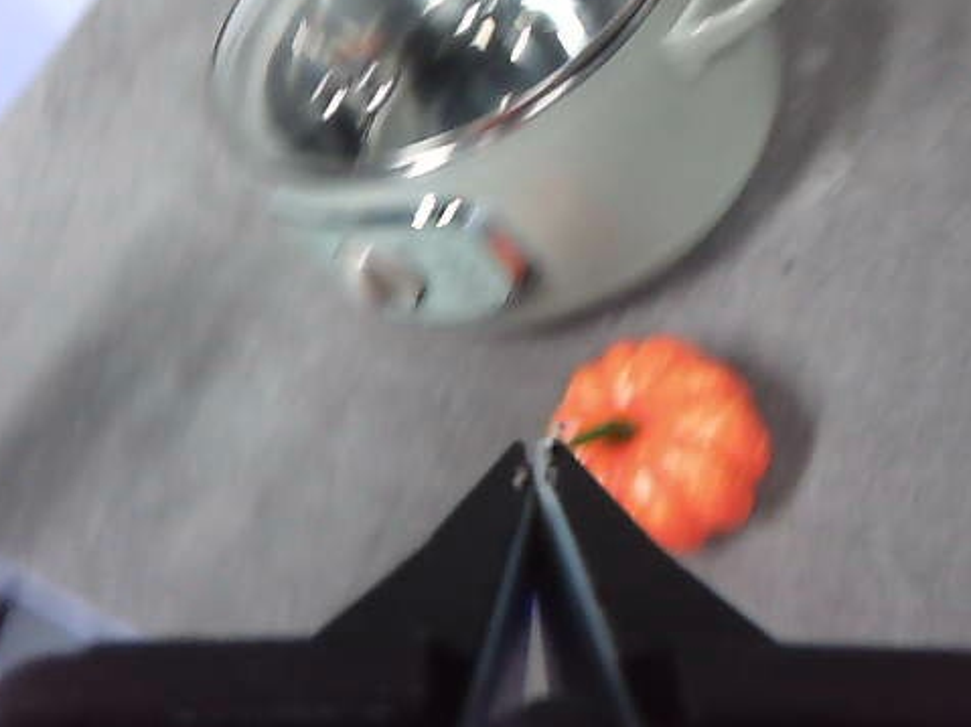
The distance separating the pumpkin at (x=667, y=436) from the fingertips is 20 cm.
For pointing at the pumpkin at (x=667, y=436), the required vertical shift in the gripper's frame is down.
